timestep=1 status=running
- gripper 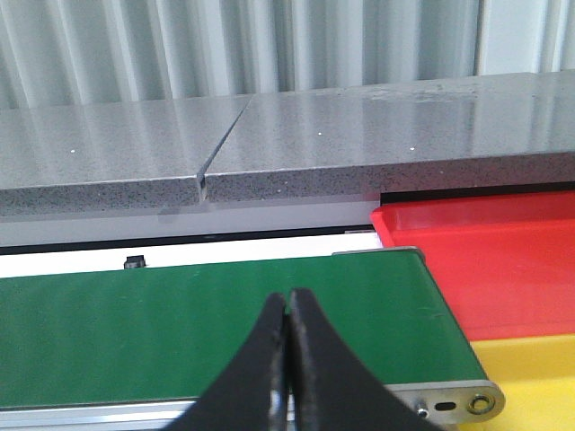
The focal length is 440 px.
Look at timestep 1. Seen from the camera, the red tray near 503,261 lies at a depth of 19.0in.
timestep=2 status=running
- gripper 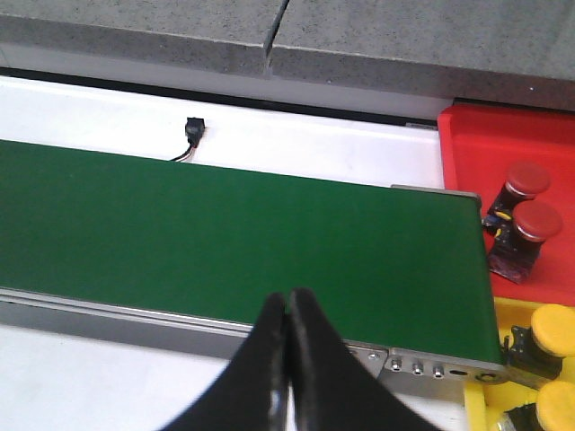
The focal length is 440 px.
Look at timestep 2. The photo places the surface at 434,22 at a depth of 20.9in.
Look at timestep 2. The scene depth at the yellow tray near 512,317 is 14.7in.
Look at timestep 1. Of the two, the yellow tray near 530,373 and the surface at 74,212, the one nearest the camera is the yellow tray near 530,373.
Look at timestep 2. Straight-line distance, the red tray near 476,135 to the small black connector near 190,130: 13.4in.
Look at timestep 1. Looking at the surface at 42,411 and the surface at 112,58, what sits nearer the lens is the surface at 42,411.
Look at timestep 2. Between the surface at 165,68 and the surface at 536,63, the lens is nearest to the surface at 536,63.
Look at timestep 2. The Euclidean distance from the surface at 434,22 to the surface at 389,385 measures 16.3in.
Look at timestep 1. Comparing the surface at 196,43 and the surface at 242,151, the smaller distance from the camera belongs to the surface at 242,151.
